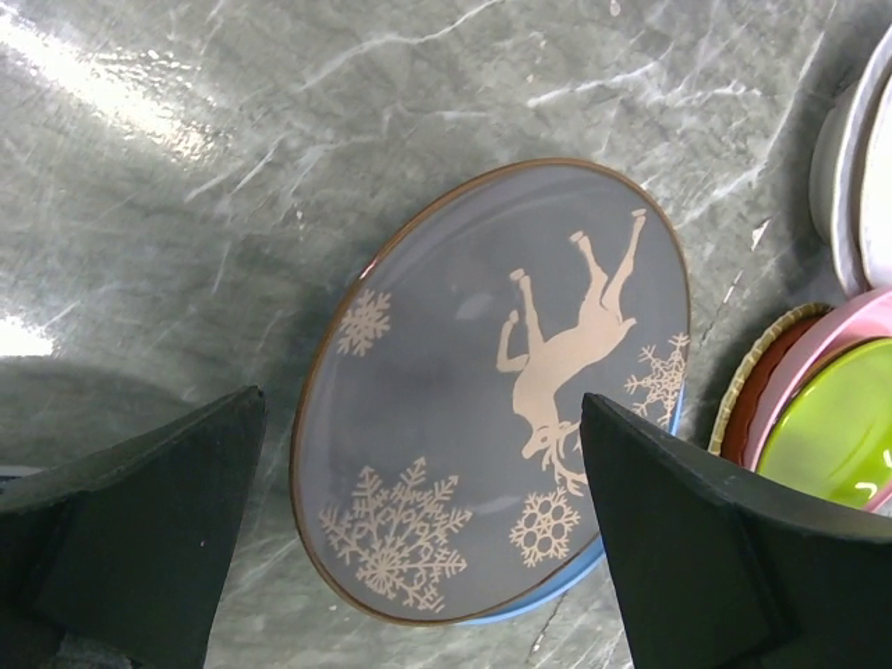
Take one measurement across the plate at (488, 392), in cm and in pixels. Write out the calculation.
Physical size: about 20.4 cm
Opposite edges: (366, 611), (619, 175)
Size in pixels = sqrt((619 - 366)^2 + (611 - 175)^2) = 504 px
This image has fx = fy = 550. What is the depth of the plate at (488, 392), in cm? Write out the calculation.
Depth = focal length * physical size / size in pixels = 550 * 20.4 / 504 = 22.3 cm
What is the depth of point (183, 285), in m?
0.194
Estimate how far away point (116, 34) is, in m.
0.168
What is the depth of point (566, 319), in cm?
25.0
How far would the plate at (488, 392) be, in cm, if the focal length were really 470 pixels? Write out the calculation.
Depth = focal length * physical size / size in pixels = 470 * 20.4 / 504 = 19.0 cm
